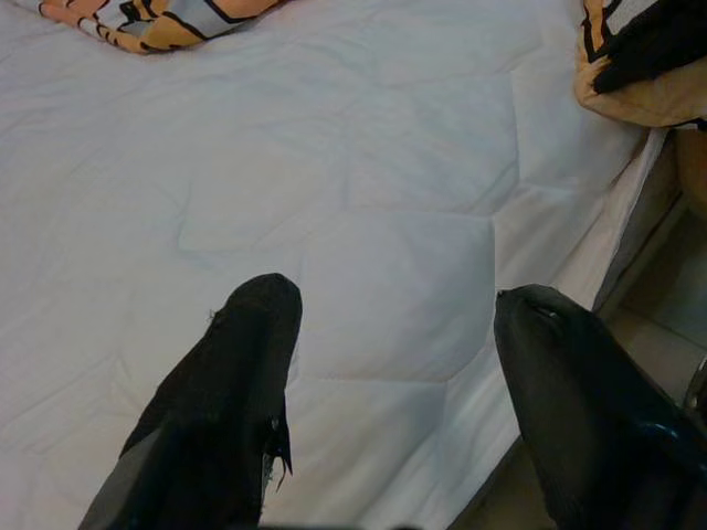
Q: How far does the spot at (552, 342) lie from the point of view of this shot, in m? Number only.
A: 0.077
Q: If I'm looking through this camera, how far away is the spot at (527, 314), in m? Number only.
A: 0.087
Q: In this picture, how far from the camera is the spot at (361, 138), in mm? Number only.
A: 305
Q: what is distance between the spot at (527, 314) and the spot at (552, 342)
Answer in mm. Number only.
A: 11
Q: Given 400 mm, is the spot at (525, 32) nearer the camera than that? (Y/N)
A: Y
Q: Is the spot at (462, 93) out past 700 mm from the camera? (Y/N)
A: N
